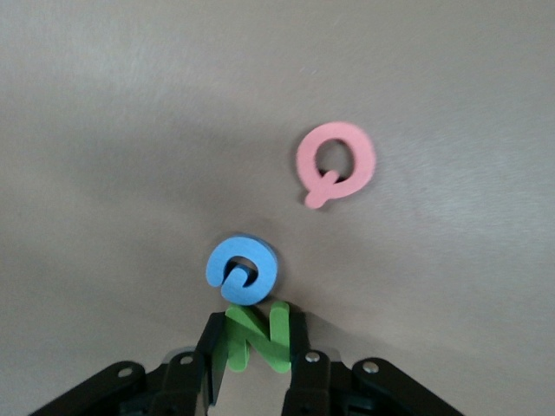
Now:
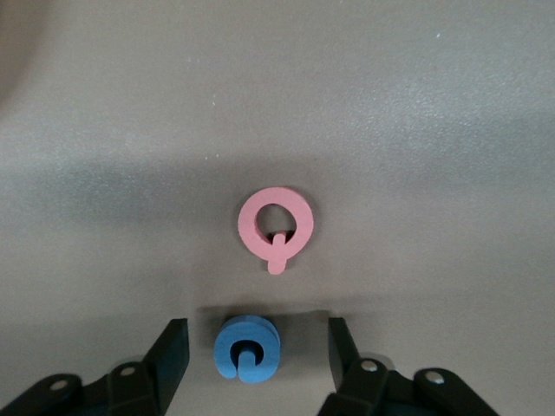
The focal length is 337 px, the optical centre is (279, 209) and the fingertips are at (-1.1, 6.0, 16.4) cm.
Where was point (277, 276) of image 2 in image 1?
[309, 210]
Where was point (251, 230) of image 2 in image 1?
[310, 155]
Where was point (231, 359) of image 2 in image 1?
[224, 269]
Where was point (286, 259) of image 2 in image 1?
[328, 198]
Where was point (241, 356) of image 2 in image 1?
[234, 272]
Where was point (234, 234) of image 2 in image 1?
[291, 152]
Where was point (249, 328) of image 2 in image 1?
[254, 247]
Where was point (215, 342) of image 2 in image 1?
[217, 246]
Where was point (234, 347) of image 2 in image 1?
[232, 259]
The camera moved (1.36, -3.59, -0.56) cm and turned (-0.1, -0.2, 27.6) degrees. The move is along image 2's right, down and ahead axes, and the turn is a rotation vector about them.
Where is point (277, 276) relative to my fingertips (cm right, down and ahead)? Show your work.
Match in image 1: (309, 210)
Lens distortion: small
Without the rotation = (309, 210) rotated by (0.1, 0.2, -27.6) degrees = (307, 195)
Parallax in y = 195 − 276 = -81 px
Pixels from centre = 195 − 209 = -14 px
Depth = (focal length × move down − pixels from centre × move ahead) / parallax = (337 × (-3.59) − (-14) × (-0.56)) / (-81) = (-1209.83 − 7.84) / (-81) = -1217.67 / (-81) = 15.0 cm
Right of the camera = (x − centre x) × depth / focal length = (277 − 279) × 15.0 / 337 = -0.1 cm
Down from the camera = (y − centre y) × depth / focal length = (276 − 209) × 15.0 / 337 = 3.0 cm
From the fingertips = (right, down, depth) − fingertips = (-0.1, 3.0, 15.0) − (-1.1, 6.0, 16.4) = (1.0, -3.0, -1.4) cm
Would closing now pinch that exact spot? no
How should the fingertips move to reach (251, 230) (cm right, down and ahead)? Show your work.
Match in image 1: (310, 155)
Lens distortion: small
Without the rotation = (310, 155) rotated by (0.1, 0.2, -27.6) degrees = (282, 146)
Parallax in y = 146 − 230 = -84 px
Pixels from centre = 146 − 209 = -63 px
Depth = (focal length × move down − pixels from centre × move ahead) / parallax = (337 × (-3.59) − (-63) × (-0.56)) / (-84) = (-1209.83 − 35.28) / (-84) = -1245.11 / (-84) = 14.8 cm
Right of the camera = (x − centre x) × depth / focal length = (251 − 279) × 14.8 / 337 = -1.2 cm
Down from the camera = (y − centre y) × depth / focal length = (230 − 209) × 14.8 / 337 = 0.9 cm
From the fingertips = (right, down, depth) − fingertips = (-1.2, 0.9, 14.8) − (-1.1, 6.0, 16.4) = (-0.1, -5.1, -1.6) cm
Would closing now pinch that exact spot? no
